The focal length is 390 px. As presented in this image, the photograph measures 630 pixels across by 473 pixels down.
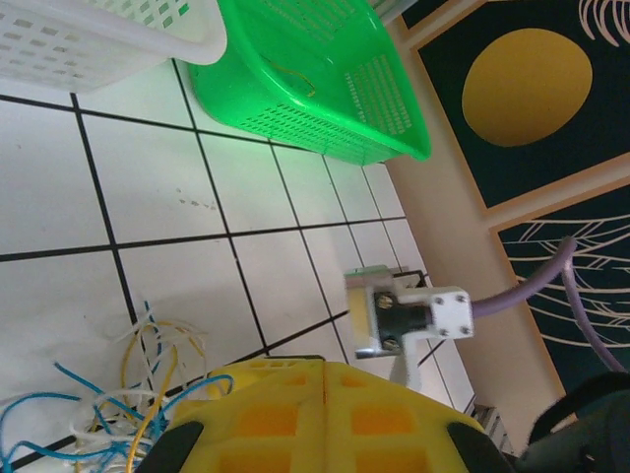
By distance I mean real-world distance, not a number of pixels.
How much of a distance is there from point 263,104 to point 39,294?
0.218 meters

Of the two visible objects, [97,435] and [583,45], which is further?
[583,45]

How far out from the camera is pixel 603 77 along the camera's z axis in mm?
545

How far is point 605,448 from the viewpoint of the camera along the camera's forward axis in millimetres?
123

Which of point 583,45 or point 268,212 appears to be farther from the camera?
point 583,45

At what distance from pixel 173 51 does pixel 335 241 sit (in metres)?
0.289

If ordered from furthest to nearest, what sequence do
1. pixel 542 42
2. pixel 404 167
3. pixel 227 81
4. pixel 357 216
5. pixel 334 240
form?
pixel 404 167, pixel 542 42, pixel 357 216, pixel 334 240, pixel 227 81

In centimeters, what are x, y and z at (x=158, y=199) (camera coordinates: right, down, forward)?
(-11.5, -2.9, 29.1)

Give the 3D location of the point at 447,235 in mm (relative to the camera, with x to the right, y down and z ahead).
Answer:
(236, -7, 683)

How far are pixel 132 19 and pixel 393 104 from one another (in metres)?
0.406

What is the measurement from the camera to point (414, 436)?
0.201 ft

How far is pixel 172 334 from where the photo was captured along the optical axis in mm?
261

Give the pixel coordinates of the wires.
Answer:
(99,395)

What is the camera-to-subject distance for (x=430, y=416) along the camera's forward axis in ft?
0.216

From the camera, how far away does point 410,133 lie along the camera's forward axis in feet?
1.851

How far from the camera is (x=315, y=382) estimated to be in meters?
0.078

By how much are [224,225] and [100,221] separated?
0.103 metres

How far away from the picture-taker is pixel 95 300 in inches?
9.10
